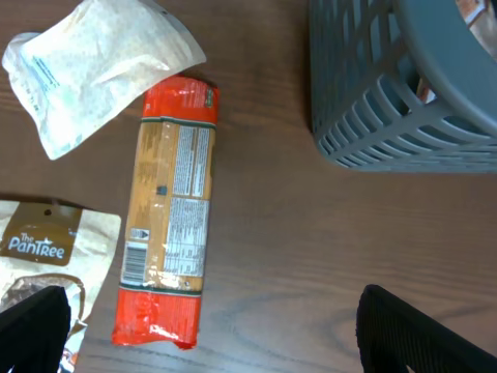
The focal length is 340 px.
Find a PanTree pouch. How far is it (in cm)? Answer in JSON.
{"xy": [42, 244], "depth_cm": 34.8}
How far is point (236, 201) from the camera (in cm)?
38.4
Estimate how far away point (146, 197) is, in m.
0.36
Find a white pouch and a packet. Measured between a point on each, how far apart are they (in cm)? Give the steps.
White pouch: at (82, 67), depth: about 36.6 cm
Packet: at (157, 311), depth: about 34.2 cm
Difference in the image plane: about 27.1 cm
Depth difference = 36.6 - 34.2 = 2.4 cm
Straight-line distance = sqrt(difference in the image plane^2 + depth difference^2) = sqrt(27.1^2 + 2.4^2) = 27.2 cm
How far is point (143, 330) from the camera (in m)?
0.34
